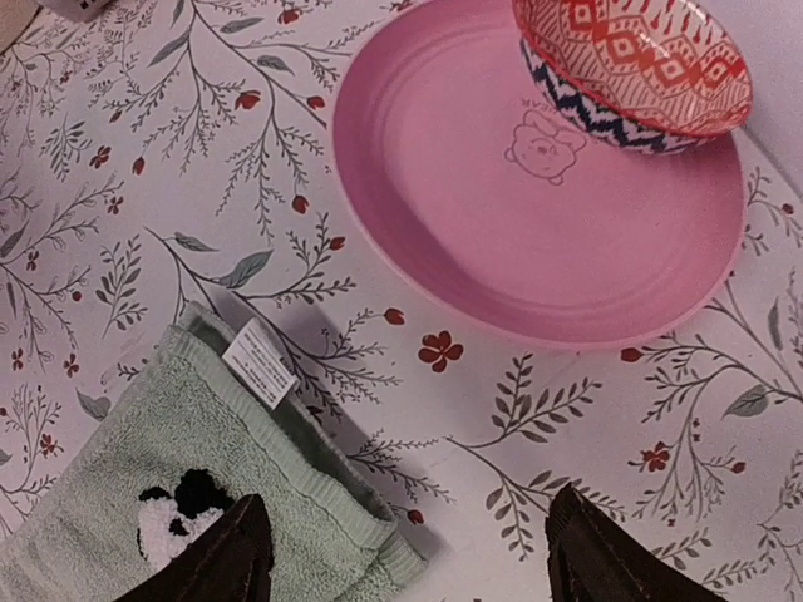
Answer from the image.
Hand placement for shoving the thick lip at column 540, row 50 toward the gripper: right or left side of it, from the camera's view?
1) left
2) right
=> 2
In a frame centered on the thick lip with image x pointing right, is the x coordinate of the black-and-white panda motif negative or positive?
1) negative
2) positive
=> 1
Suppose you trimmed away the right half of the picture. Would most of the black-and-white panda motif remain?
1) no
2) yes
=> 2
